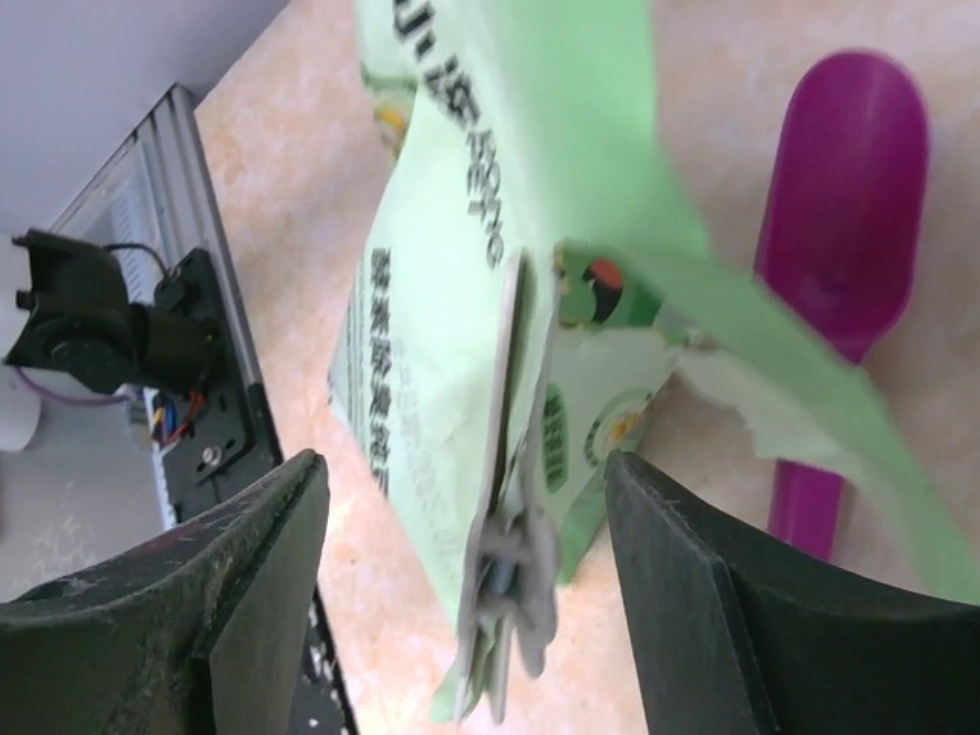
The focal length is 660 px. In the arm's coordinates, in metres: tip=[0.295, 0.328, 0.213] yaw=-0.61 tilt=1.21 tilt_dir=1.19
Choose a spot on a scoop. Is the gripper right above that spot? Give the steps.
Scoop: pixel (844, 210)
Spot straight below the gripper: (484, 466)
Offset right in the picture ≈ 0.083 m
Offset up in the picture ≈ 0.122 m
Picture right, in the arm's axes = (cos(yaw), sin(yaw)) = (cos(-0.61), sin(-0.61)) = (0.820, -0.573)
Picture up, in the arm's axes = (-sin(yaw), cos(yaw)) = (0.573, 0.820)
Move = offset right * picture right + offset up * picture up = 0.083 * (0.820, -0.573) + 0.122 * (0.573, 0.820) = (0.138, 0.052) m
Goal = tip + move = (0.295, 0.328) + (0.138, 0.052) = (0.433, 0.380) m
Length of the move = sqrt(0.138^2 + 0.052^2) = 0.147 m
Lined up (within 0.02 m)? 0.147 >= 0.02, so no
